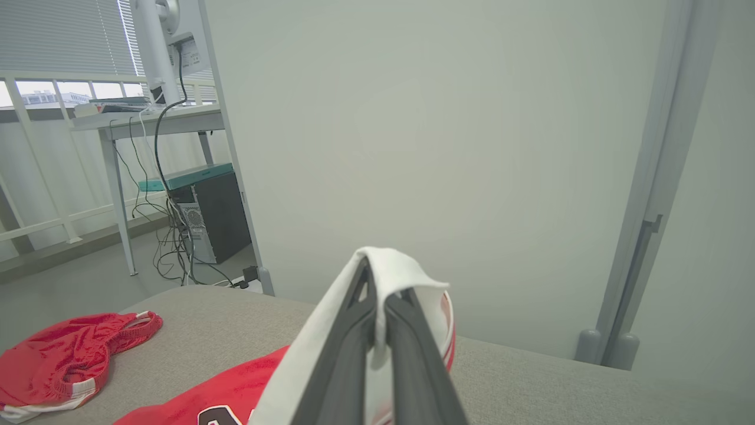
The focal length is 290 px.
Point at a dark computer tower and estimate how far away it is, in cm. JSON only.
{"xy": [208, 199], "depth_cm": 117.3}
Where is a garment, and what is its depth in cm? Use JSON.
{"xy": [61, 356], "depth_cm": 38.7}
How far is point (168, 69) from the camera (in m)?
0.92
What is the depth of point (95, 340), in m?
0.42
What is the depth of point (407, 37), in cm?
55.8
